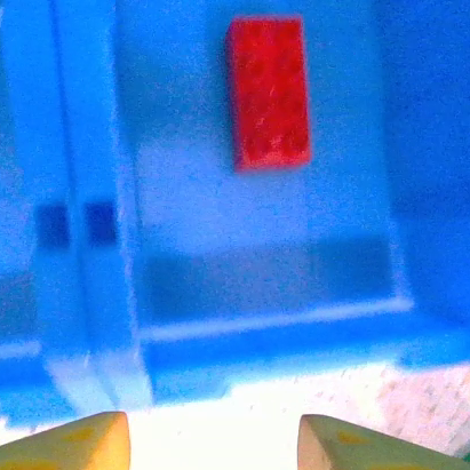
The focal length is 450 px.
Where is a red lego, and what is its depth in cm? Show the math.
Position in the image: (267, 60)
Endpoints: (231, 94), (305, 89)
Span in pixels = √((305 − 231)² + (94 − 89)²) = 74 px
Real span ≈ 3.3 cm
Distance = focal length × real span / span in pixels = 450 × 3.3 / 74 = 20.1 cm
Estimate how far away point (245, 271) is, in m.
0.216
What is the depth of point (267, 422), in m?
0.228
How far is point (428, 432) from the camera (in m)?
0.241
